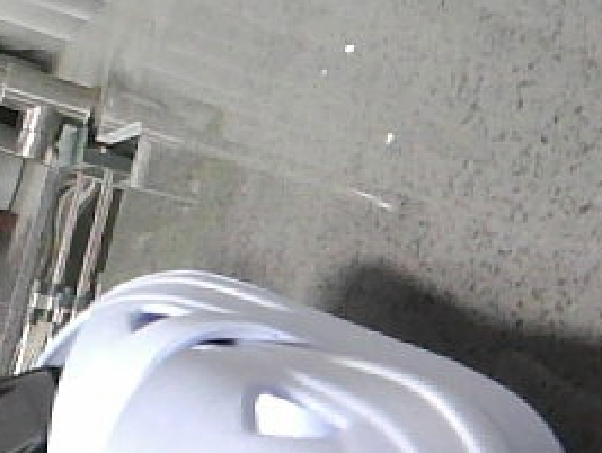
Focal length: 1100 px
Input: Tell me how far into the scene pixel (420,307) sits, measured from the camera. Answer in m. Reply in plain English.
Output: Roughly 0.343 meters from the viewpoint.
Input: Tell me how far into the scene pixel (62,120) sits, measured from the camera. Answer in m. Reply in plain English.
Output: Roughly 1.161 meters from the viewpoint.
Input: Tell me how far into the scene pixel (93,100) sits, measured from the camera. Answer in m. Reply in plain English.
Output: Roughly 1.157 meters from the viewpoint.
